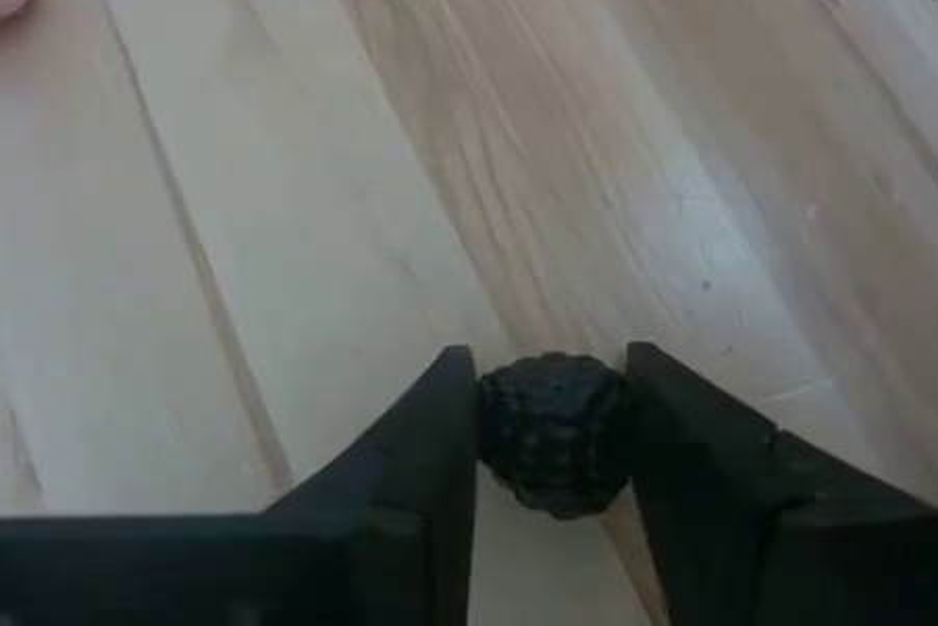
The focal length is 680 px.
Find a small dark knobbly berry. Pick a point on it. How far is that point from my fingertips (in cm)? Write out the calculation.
Where the fingertips would meet: pixel (549, 369), depth ~ 10.9 cm
Small dark knobbly berry: pixel (554, 400), depth ~ 9.5 cm
Ahead = object depth - fingertip depth = 9.5 - 10.9 = -1.4 cm
Right of the fingertips ~ -0.1 cm
Down from the fingertips ~ 0.2 cm
Straight-line distance = sqrt(ahead**2 + right**2 + down**2) = sqrt((-1.4)**2 + (-0.1)**2 + 0.2**2) = 1.4 cm
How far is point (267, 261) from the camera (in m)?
0.124
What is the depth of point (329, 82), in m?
0.128
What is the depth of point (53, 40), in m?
0.137
